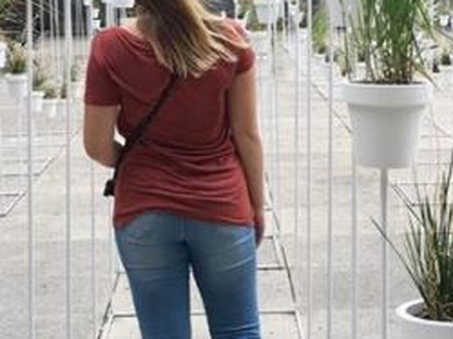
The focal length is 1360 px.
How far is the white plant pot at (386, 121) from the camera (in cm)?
268.9
